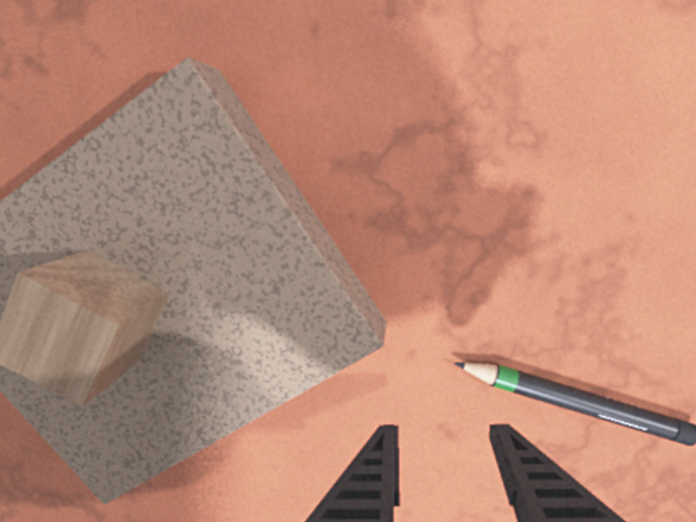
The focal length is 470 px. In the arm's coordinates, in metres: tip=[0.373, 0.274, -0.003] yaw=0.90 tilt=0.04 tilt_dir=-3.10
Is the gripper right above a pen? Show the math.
Pen: pixel (585, 402)
Spot straight below the gripper: (436, 368)
Offset right in the picture ~ 0.057 m
Offset up in the picture ~ -0.009 m
Picture right, in the arm's axes = (cos(yaw), sin(yaw)) = (cos(0.90), sin(0.90)) = (0.622, 0.783)
Picture up, in the arm's axes = (-sin(yaw), cos(yaw)) = (-0.783, 0.622)
Move = offset right * picture right + offset up * picture up = 0.057 * (0.622, 0.783) + (-0.009) * (-0.783, 0.622) = (0.043, 0.039) m
Goal = tip + move = (0.373, 0.274) + (0.043, 0.039) = (0.416, 0.313) m
Length of the move = sqrt(0.043**2 + 0.039**2) = 0.058 m
Lined up (within 0.02 m)? 0.058 >= 0.02, so no
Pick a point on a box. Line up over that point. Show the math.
Box: pixel (190, 238)
Spot straight below the gripper: (436, 368)
Offset right in the picture ~ -0.082 m
Offset up in the picture ~ 0.060 m
Picture right, in the arm's axes = (cos(yaw), sin(yaw)) = (cos(0.90), sin(0.90)) = (0.622, 0.783)
Picture up, in the arm's axes = (-sin(yaw), cos(yaw)) = (-0.783, 0.622)
Move = offset right * picture right + offset up * picture up = -0.082 * (0.622, 0.783) + 0.060 * (-0.783, 0.622) = (-0.098, -0.027) m
Goal = tip + move = (0.373, 0.274) + (-0.098, -0.027) = (0.275, 0.247) m
Length of the move = sqrt((-0.098)**2 + (-0.027)**2) = 0.102 m
Lined up to begin with (within 0.02 m)? 0.102 >= 0.02, so no
